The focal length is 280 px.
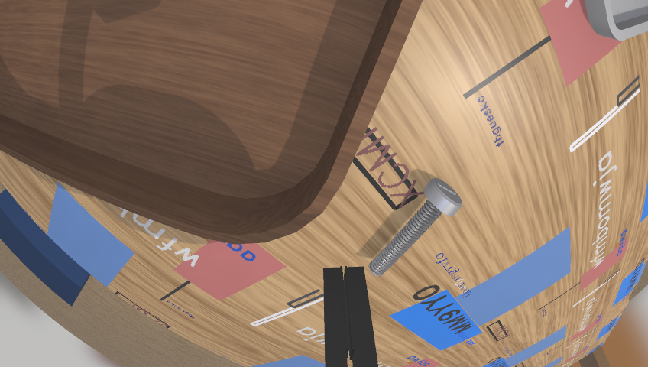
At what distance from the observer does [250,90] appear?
10.2cm

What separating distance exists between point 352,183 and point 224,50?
0.08 meters

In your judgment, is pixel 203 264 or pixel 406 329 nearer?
pixel 203 264

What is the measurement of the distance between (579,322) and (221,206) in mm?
494

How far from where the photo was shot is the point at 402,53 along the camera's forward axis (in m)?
0.10

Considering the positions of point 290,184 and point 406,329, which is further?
point 406,329

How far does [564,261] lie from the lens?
0.17 meters

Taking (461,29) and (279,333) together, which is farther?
(279,333)

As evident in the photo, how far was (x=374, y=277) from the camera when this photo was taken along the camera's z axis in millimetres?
166

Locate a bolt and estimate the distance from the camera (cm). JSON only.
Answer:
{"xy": [418, 224], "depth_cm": 12.5}

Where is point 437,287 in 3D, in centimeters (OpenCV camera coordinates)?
(7.9, 7.2, 17.4)

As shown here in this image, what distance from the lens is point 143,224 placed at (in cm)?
14.7

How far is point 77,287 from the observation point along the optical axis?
0.99 m

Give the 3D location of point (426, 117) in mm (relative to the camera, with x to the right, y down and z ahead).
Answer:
(43, -28, 110)

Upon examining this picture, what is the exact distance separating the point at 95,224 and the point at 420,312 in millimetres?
251

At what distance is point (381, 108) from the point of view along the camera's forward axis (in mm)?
109

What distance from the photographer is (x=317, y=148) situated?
0.12 m

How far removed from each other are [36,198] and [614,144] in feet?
1.40
